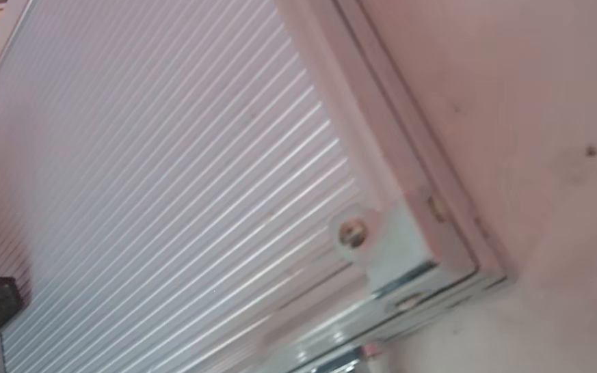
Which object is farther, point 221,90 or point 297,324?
point 221,90

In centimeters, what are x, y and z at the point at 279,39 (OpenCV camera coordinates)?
(-0.6, -3.9, 13.9)

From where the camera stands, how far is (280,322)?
122 mm

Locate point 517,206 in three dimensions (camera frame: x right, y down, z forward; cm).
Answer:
(6.6, 0.7, 14.7)

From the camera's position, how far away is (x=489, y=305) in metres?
0.145

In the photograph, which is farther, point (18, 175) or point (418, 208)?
point (18, 175)

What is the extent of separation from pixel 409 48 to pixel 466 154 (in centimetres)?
4.3

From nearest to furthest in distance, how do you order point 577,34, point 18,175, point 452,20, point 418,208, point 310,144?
1. point 418,208
2. point 310,144
3. point 577,34
4. point 452,20
5. point 18,175

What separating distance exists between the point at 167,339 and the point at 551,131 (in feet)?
0.436

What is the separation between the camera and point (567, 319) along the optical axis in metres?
0.133

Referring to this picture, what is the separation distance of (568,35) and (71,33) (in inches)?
7.74

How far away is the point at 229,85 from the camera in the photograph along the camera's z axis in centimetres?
14.7

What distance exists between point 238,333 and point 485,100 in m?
0.105

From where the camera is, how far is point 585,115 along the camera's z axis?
142 mm

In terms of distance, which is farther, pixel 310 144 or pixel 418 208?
pixel 310 144

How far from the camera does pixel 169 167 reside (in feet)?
0.518

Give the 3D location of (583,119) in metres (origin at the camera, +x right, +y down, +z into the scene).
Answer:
(0.080, -0.017, 0.142)

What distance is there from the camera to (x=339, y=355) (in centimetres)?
13.3

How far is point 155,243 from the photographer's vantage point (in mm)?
156

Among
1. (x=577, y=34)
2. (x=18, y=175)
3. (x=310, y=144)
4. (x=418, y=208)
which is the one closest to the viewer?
(x=418, y=208)

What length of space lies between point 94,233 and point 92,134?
1.56 inches

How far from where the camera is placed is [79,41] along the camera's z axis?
20.8cm
